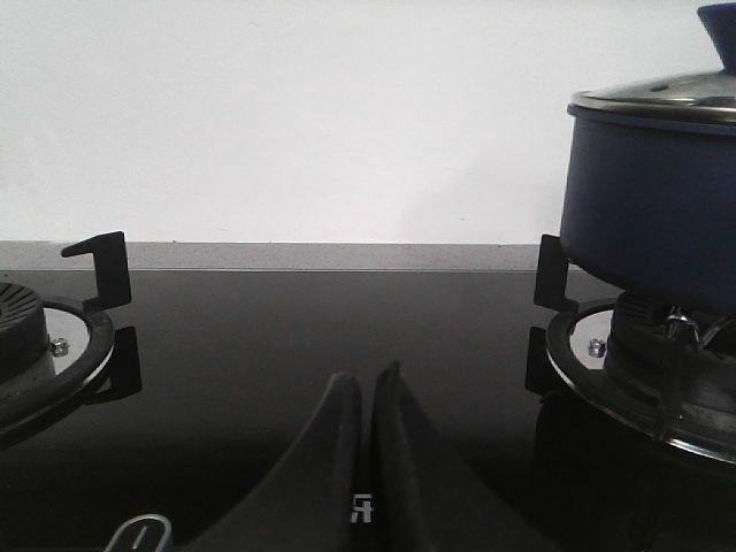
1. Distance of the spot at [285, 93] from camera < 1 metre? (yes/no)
Yes.
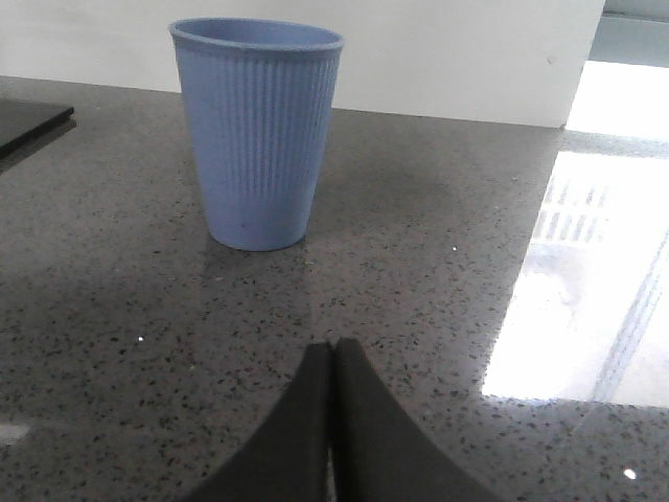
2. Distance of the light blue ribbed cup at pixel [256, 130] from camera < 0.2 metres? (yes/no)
No.
